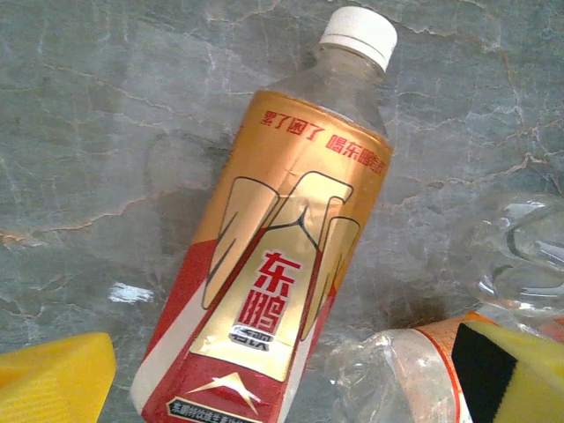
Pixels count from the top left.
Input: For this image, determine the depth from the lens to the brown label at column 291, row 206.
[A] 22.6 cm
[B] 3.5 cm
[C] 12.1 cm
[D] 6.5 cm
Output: [C] 12.1 cm
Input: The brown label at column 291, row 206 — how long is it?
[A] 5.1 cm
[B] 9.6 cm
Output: [B] 9.6 cm
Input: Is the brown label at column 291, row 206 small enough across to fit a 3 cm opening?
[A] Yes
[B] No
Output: [B] No
